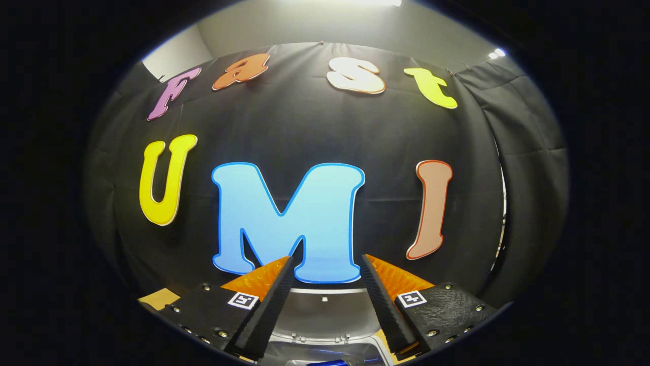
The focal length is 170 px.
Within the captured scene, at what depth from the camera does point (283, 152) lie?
32.8 cm

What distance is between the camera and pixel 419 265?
13.24 inches

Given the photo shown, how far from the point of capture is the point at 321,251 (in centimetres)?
29.5

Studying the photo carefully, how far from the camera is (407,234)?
1.078 ft

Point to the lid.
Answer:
(325,305)

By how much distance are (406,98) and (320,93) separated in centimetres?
26.2

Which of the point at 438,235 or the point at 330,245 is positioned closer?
the point at 330,245

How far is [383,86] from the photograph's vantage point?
38.6 centimetres

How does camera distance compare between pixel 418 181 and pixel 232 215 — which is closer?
pixel 232 215

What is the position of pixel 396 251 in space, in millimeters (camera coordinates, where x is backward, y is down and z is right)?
(-325, 169, 163)

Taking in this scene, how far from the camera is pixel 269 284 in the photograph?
0.09 metres

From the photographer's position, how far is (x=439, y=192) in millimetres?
342

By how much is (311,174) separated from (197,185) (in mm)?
284

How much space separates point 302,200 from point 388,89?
442 millimetres

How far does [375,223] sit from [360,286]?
178 mm

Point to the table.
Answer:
[160,299]

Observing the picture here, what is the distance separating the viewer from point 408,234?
0.33m

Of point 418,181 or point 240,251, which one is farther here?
point 418,181

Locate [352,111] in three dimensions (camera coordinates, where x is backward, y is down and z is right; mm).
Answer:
(-358, -216, 65)
